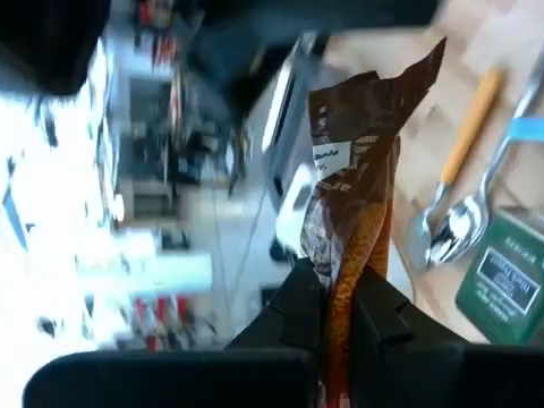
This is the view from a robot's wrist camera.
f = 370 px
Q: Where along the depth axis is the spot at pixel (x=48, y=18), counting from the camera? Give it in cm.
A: 11.4 cm
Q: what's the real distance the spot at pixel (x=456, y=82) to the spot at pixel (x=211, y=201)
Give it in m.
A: 4.398 m
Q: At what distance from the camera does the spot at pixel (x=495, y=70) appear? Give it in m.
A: 0.272 m
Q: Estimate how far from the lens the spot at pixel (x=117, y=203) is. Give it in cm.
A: 419.7 cm
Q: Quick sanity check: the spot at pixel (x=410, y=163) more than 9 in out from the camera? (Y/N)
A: Y
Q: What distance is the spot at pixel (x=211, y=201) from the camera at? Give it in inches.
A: 181.8 in
